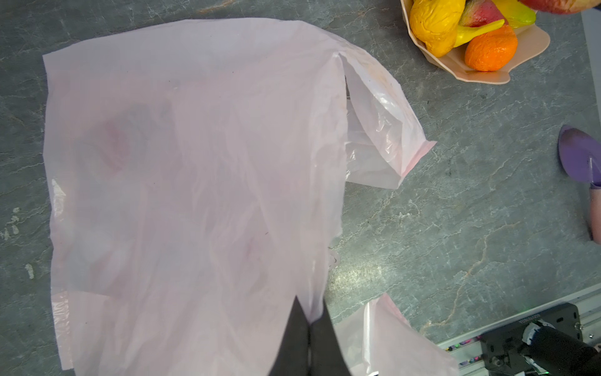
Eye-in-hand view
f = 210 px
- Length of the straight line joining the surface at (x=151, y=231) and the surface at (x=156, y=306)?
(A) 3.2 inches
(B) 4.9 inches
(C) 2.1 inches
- A
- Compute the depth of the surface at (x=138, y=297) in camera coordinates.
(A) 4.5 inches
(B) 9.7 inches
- B
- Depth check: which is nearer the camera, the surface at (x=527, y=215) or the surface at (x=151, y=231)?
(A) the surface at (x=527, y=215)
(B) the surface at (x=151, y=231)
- B
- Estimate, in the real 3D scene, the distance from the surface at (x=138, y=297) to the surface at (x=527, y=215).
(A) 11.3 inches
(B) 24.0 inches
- B
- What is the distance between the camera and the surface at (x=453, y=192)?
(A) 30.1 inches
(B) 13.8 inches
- B
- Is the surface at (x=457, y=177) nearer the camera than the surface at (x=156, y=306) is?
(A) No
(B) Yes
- A
